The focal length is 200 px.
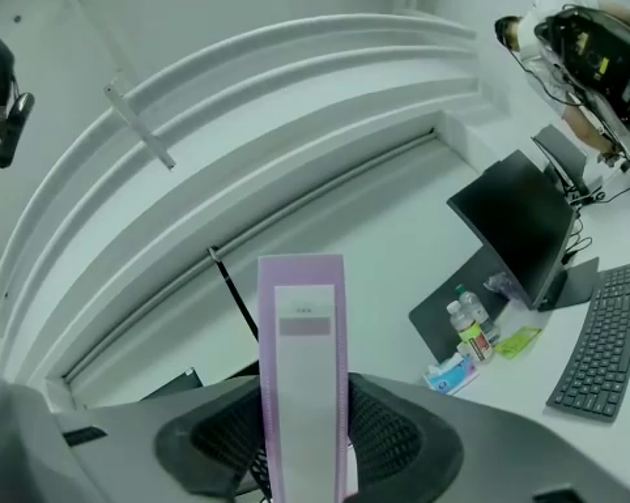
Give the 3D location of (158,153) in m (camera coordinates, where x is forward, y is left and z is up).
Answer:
(0.641, 0.621, 0.416)

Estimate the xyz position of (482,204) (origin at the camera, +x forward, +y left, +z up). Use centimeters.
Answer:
(40.3, -41.0, 12.7)

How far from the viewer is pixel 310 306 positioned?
9.2cm

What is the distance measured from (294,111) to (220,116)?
412mm

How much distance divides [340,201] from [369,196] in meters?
0.169

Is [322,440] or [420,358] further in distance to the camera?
[420,358]

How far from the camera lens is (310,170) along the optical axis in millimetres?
996

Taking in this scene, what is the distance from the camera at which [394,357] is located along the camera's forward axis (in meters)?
0.762

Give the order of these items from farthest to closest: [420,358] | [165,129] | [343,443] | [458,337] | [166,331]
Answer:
[166,331] > [420,358] > [165,129] > [458,337] > [343,443]

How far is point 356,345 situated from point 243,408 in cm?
83.4

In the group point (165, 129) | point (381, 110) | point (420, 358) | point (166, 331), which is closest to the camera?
point (165, 129)

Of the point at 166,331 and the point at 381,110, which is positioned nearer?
the point at 166,331

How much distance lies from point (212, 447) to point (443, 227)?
123.5cm

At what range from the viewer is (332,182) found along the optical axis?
1.114 metres

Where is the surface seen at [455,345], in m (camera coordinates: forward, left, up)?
(0.521, -0.465, -0.295)

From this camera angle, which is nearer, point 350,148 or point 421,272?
point 421,272

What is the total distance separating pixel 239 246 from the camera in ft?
3.342

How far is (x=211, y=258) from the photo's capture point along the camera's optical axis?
0.963 metres

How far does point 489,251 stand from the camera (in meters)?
0.363

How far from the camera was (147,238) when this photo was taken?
0.855 meters

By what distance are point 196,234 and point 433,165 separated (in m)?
1.477

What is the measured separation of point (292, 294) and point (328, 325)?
2.3 cm

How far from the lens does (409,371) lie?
0.731 m
